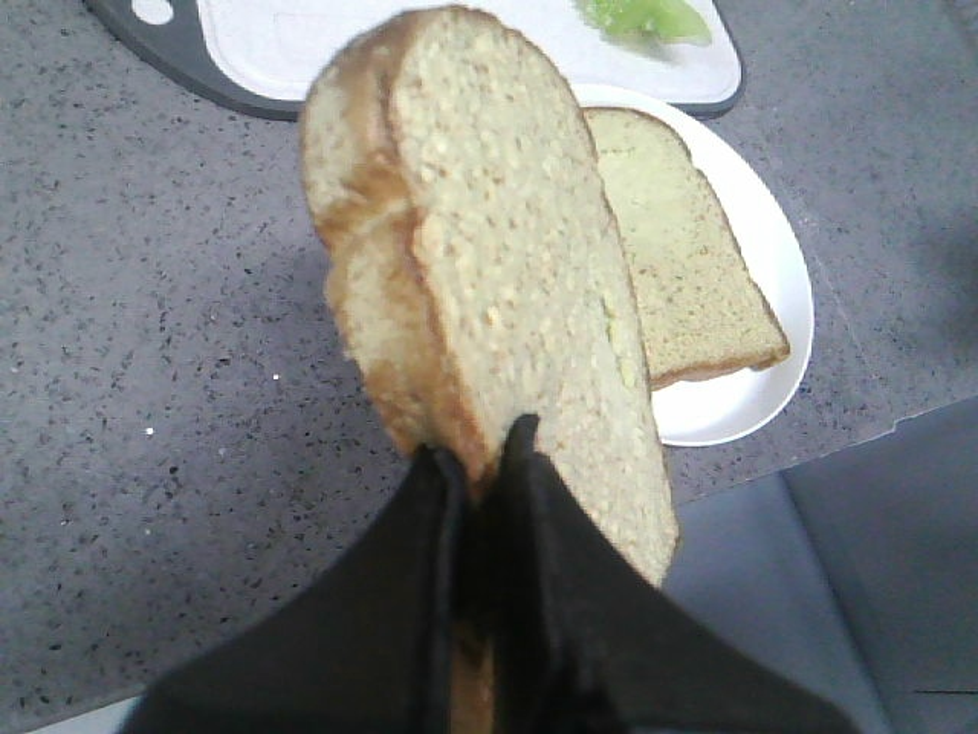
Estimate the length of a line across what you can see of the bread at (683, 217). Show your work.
True size ≈ 12.8 cm
Opposite edges: (660, 121), (722, 373)
Size in pixels = √((722 − 660)² + (373 − 121)²) = 260 px
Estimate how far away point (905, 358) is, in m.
0.412
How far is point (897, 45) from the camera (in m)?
0.541
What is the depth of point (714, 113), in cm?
42.6
